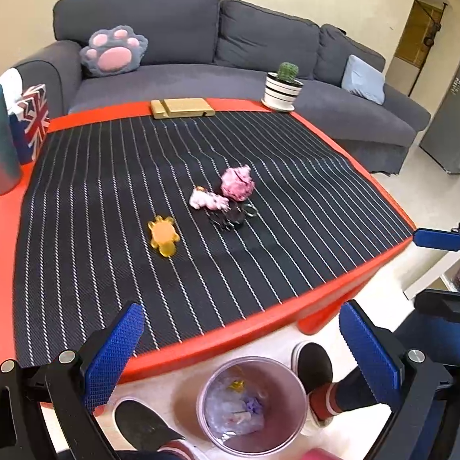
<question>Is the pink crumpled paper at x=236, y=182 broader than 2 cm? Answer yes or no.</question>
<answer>Yes.</answer>
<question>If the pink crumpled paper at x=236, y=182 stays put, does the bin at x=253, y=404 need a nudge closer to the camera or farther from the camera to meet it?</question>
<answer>Closer.</answer>
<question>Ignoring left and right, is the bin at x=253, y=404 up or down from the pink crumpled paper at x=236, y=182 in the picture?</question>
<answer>Down.</answer>
